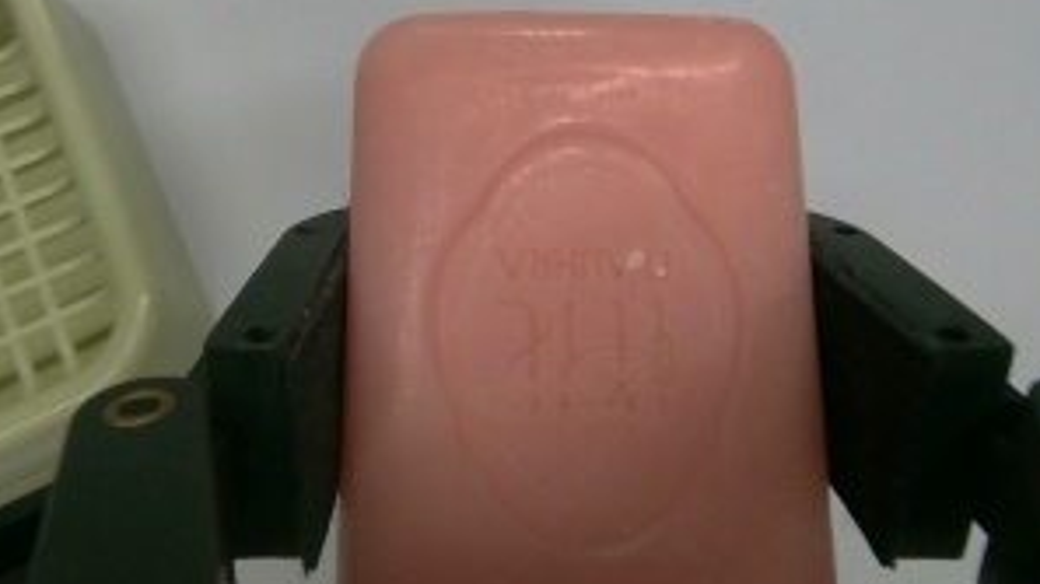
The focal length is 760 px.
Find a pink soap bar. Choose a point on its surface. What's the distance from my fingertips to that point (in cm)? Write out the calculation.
Where the fingertips would meet: at (551, 271), depth ~ 11.4 cm
Pink soap bar: at (586, 463), depth ~ 7.6 cm
Ahead = object depth - fingertip depth = 7.6 - 11.4 = -3.8 cm
Right of the fingertips ~ 0.0 cm
Down from the fingertips ~ 1.7 cm
Straight-line distance = sqrt(ahead**2 + right**2 + down**2) = sqrt((-3.8)**2 + 0.0**2 + 1.7**2) = 4.2 cm
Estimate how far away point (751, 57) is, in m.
0.085
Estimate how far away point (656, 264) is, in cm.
8.0
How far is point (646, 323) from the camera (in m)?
0.079
